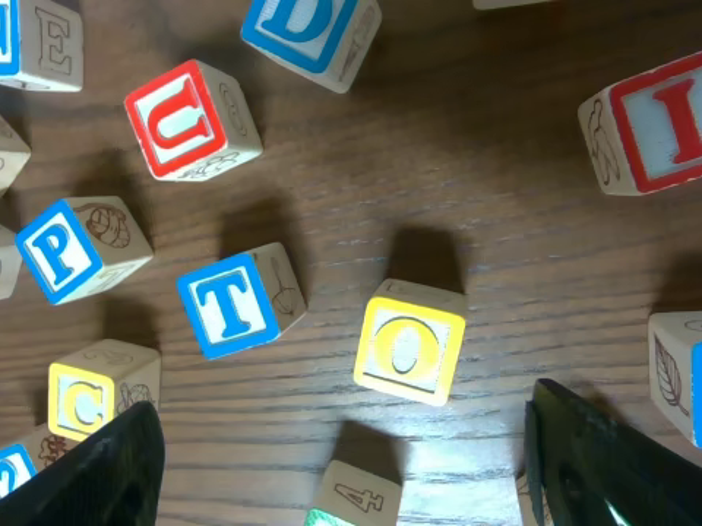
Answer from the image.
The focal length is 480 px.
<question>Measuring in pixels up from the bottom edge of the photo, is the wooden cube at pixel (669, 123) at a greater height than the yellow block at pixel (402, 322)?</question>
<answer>yes</answer>
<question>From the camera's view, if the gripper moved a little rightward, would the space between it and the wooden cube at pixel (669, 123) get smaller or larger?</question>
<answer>smaller</answer>
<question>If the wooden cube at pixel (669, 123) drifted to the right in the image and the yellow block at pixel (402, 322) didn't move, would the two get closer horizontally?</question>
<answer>no</answer>
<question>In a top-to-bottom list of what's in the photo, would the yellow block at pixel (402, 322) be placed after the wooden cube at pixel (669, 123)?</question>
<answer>yes</answer>
